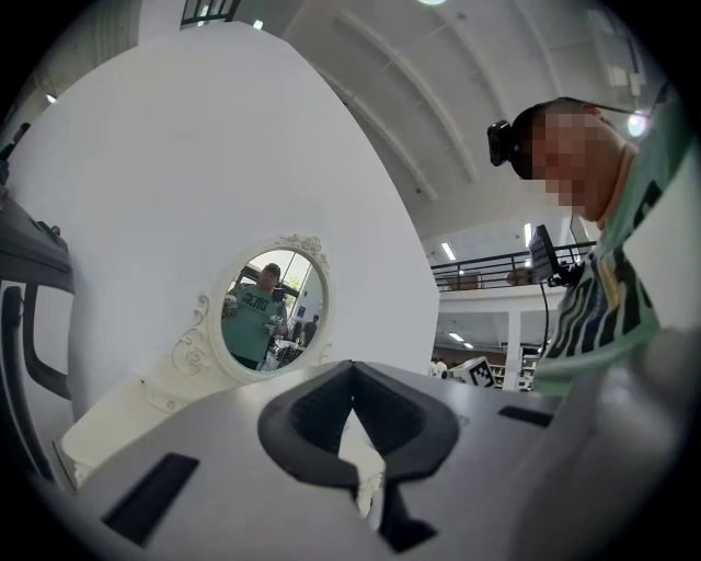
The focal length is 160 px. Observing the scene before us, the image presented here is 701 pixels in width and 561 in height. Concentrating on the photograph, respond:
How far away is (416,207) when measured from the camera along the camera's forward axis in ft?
18.15

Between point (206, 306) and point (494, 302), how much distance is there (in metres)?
4.44

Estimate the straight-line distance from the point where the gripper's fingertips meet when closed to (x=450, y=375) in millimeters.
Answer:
335

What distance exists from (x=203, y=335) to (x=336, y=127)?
1.62m

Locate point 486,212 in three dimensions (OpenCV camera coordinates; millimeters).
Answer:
(4164, -2098, 4070)

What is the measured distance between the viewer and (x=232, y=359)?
1.767 ft

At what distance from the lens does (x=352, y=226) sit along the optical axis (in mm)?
1040

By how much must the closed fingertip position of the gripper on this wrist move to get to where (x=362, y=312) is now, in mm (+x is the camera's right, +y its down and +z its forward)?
(58, 149, 902)

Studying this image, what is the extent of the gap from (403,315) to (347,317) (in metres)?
0.64

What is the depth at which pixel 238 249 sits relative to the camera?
0.59 m

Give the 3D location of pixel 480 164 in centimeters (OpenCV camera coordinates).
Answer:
(390.7, -350.0, 367.9)

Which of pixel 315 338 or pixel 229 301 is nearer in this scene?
pixel 229 301

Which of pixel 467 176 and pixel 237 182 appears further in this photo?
pixel 467 176

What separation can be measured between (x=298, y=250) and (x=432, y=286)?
5.540 feet

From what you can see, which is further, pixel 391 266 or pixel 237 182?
pixel 391 266

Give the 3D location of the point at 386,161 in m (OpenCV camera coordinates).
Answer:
(1.107, -3.783, 4.588)

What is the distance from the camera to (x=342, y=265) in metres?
0.94

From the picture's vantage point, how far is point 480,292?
329.8cm

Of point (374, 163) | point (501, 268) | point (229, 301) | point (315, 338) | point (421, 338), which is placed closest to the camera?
point (229, 301)

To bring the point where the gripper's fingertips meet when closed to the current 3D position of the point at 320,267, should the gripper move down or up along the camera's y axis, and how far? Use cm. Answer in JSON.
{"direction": "up", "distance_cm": 11.6}

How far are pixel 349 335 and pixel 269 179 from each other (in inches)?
36.76

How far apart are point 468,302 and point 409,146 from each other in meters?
4.82

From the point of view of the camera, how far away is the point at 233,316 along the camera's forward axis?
0.58m

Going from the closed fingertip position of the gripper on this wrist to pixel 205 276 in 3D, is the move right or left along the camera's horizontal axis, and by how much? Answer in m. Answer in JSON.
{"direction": "left", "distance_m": 0.554}

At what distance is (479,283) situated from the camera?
362.6cm

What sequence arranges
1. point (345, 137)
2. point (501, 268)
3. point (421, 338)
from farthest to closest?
point (501, 268) → point (421, 338) → point (345, 137)

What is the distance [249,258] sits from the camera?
24.23 inches
